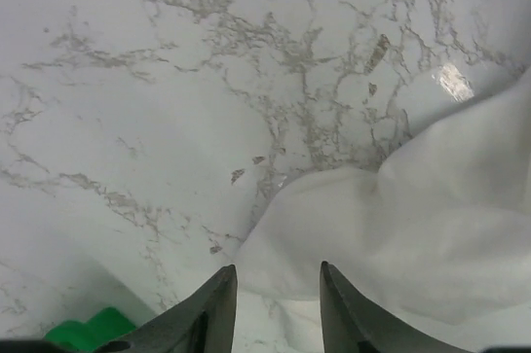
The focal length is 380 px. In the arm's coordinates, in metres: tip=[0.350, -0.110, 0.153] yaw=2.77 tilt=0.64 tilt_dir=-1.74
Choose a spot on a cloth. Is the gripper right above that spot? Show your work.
Cloth: pixel (465, 229)
Where the gripper would land: (298, 224)
Gap right in the image ≈ 0.083 m
Gap up in the image ≈ 0.009 m
Image right, in the arm's axes = (cos(yaw), sin(yaw)) = (cos(2.77), sin(2.77)) = (-0.932, 0.363)
Image up, in the arm's axes = (-sin(yaw), cos(yaw)) = (-0.363, -0.932)
Move = gap right × image right + gap up × image up = 0.083 × (-0.932, 0.363) + 0.009 × (-0.363, -0.932) = (-0.081, 0.022) m
Goal = tip + move = (0.350, -0.110) + (-0.081, 0.022) = (0.269, -0.088) m
Length of the move = √((-0.081)² + 0.022²) = 0.084 m
Lined up (within 0.02 m)? 0.084 ≥ 0.02, so no
